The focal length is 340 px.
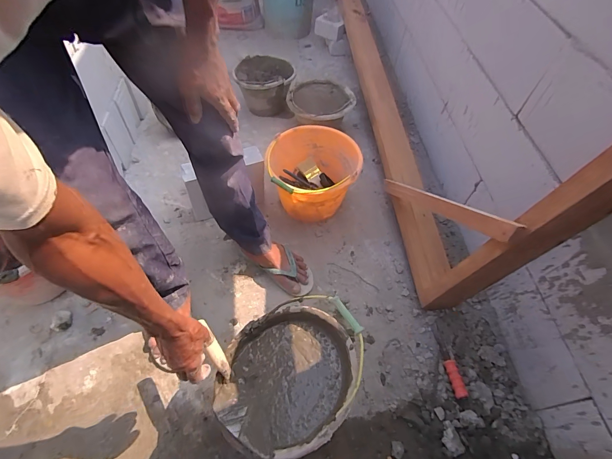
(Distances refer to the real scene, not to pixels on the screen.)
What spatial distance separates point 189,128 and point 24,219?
41.6 centimetres

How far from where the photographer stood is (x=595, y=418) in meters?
0.653

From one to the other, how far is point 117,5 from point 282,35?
147.9cm

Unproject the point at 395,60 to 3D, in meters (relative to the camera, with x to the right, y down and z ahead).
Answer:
(0.433, -0.822, 1.643)

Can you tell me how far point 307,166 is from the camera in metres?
1.154

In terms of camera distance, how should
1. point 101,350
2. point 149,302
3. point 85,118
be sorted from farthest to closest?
point 101,350 → point 85,118 → point 149,302

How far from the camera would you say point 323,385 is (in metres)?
0.702

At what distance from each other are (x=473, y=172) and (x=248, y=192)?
697mm

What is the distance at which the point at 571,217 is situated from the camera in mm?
570

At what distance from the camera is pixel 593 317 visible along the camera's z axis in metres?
0.653

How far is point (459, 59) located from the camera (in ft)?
3.625

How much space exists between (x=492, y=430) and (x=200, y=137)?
913mm

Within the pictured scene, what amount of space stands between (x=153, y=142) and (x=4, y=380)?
0.858 m

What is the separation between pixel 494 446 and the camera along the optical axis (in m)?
0.768

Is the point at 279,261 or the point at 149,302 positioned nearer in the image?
the point at 149,302

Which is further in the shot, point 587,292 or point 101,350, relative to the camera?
point 101,350

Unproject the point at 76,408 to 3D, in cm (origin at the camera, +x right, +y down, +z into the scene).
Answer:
(-53.8, 42.1, 79.4)

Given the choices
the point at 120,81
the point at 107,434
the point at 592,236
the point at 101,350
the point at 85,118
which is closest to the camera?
the point at 85,118

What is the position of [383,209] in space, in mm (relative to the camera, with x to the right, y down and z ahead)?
(274, -69, 1189)

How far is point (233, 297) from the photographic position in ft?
3.250

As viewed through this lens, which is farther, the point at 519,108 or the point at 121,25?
the point at 519,108

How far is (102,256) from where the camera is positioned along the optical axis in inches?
15.10

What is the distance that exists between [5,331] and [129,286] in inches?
29.88
